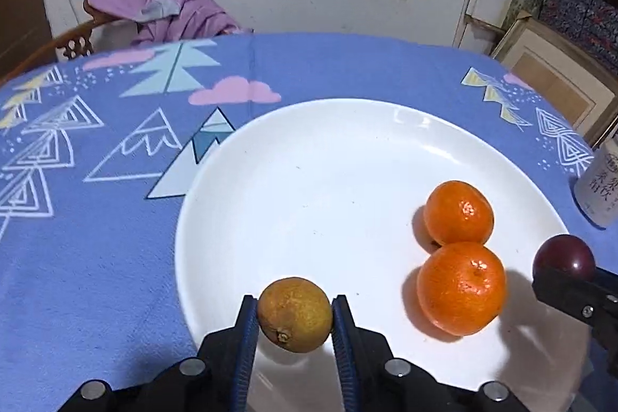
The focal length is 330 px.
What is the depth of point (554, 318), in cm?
15.6
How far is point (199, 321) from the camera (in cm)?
12.2
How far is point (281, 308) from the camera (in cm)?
10.7
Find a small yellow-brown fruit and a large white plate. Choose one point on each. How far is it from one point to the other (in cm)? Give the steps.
Small yellow-brown fruit: at (294, 321), depth: about 10.5 cm
Large white plate: at (325, 173), depth: about 22.3 cm
Difference across the image: about 7.1 cm
Depth difference = 22.3 - 10.5 = 11.8 cm
Straight-line distance = sqrt(difference across the image^2 + depth difference^2) = sqrt(7.1^2 + 11.8^2) = 13.8 cm
